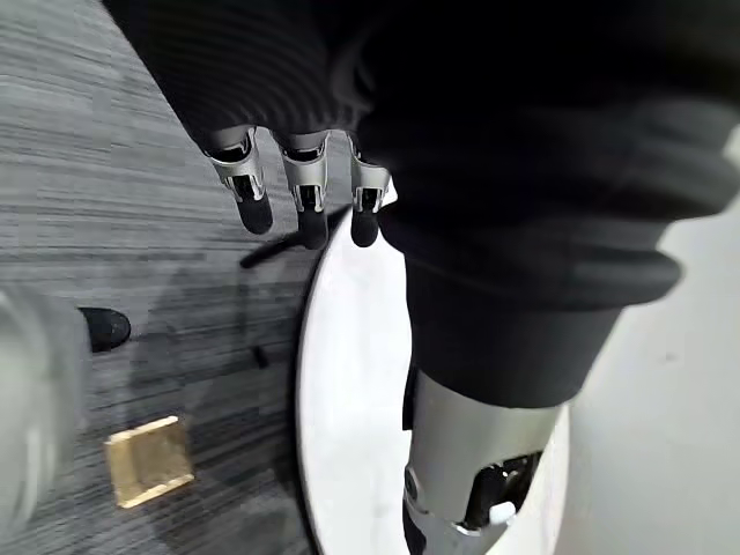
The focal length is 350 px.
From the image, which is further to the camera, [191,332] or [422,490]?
[191,332]

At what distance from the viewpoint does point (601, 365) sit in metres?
0.85

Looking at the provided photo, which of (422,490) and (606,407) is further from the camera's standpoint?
(606,407)

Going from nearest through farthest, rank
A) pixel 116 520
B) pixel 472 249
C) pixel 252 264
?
pixel 472 249
pixel 116 520
pixel 252 264

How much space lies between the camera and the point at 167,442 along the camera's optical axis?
0.57m

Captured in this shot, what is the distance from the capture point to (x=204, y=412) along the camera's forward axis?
2.026 feet

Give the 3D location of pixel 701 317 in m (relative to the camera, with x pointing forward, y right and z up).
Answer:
(0.704, 0.651, -0.055)

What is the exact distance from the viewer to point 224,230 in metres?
0.68

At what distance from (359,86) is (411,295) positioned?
1.55 inches

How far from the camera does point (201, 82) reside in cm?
6.9

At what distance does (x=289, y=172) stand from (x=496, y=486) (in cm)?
15.5

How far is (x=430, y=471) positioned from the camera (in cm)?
8.1

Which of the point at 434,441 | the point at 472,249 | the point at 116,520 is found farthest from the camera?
the point at 116,520

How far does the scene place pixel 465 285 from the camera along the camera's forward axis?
0.06 metres

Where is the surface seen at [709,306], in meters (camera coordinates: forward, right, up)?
(0.694, 0.658, -0.033)

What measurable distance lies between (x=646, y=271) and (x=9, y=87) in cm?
78.6

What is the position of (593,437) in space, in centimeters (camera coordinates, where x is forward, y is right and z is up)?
(87.8, 53.7, -37.0)

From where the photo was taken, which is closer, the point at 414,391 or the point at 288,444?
the point at 414,391

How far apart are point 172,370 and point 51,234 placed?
269mm

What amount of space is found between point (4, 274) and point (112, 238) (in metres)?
0.14

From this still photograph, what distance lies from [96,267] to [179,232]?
0.14 m

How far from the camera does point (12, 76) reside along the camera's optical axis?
0.50 m

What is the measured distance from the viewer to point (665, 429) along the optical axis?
0.77 meters
